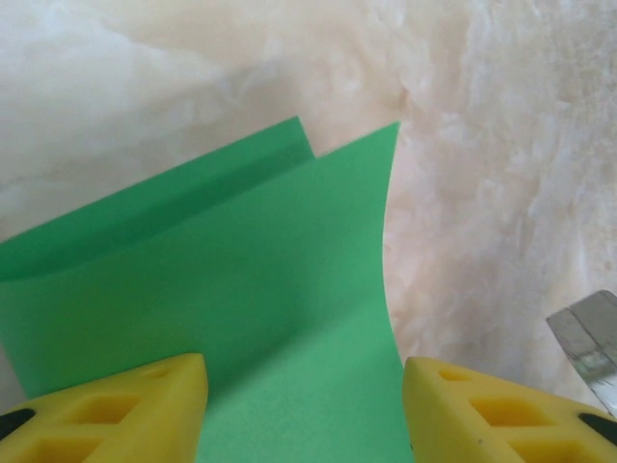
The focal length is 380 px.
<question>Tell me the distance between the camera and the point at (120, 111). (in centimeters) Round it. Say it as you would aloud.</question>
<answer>Nine centimetres</answer>
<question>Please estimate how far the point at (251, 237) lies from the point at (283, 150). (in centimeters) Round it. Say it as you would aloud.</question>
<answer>Three centimetres</answer>
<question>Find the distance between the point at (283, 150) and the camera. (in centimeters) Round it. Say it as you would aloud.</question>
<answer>Eleven centimetres</answer>
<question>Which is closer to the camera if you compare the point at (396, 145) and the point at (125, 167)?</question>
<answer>The point at (125, 167)</answer>
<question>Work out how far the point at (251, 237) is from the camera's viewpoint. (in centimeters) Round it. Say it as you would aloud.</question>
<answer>Eleven centimetres</answer>
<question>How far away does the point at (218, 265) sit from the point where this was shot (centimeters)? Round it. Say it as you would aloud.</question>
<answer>Ten centimetres</answer>
